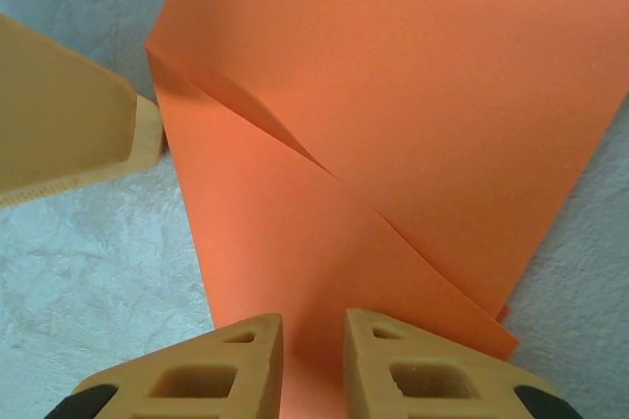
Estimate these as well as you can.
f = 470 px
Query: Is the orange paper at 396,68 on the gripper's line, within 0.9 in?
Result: No
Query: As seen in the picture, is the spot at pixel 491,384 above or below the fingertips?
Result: Below
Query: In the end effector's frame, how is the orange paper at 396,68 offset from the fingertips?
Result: 0.6 in to the right, then 2.0 in up, then 0.6 in forward
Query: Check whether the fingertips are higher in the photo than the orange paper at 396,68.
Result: No
